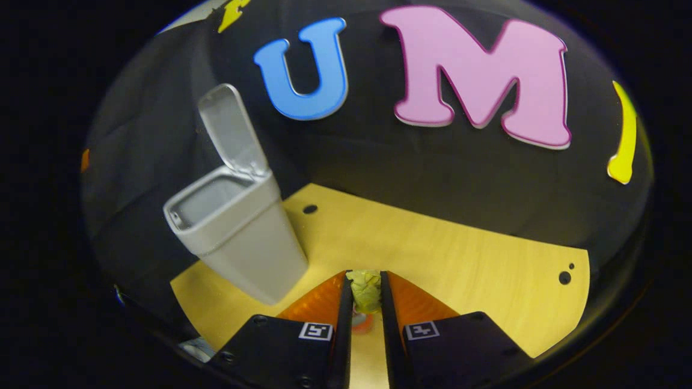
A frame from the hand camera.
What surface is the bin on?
It is on a pale yellow, wood-like board.
What distance is the crumpled paper at (364, 290) from the camera at in cm? Leave out the unit.
11.1
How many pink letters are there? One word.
One
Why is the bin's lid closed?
It isn't; the lid is open.
